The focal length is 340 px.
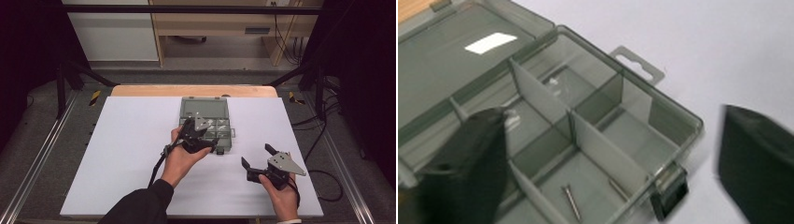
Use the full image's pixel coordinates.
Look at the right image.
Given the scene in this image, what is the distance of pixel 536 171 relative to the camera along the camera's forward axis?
0.723 ft

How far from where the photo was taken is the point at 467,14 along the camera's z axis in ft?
1.02

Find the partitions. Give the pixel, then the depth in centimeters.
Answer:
(544,99), 22.8 centimeters

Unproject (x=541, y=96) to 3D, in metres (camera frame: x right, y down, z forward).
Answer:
(-0.037, -0.011, 0.229)

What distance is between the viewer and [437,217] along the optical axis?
2.60 inches

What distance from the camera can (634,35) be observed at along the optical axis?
12.00 inches

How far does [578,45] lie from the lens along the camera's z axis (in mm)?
246

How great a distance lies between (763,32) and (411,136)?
0.29 metres

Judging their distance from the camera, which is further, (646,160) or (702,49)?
(702,49)

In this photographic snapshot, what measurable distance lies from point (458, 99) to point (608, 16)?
165mm

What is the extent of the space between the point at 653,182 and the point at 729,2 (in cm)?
22.6

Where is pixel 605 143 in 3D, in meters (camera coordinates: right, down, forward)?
(0.005, 0.018, 0.195)

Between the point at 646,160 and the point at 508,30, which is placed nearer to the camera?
the point at 646,160

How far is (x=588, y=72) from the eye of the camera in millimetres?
259

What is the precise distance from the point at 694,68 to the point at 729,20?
69 mm

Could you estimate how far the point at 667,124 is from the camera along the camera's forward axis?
226 mm

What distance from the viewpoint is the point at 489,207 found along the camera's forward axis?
80mm

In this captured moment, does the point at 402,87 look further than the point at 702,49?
No

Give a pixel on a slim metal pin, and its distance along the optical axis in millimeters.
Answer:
(572,201), 214 millimeters
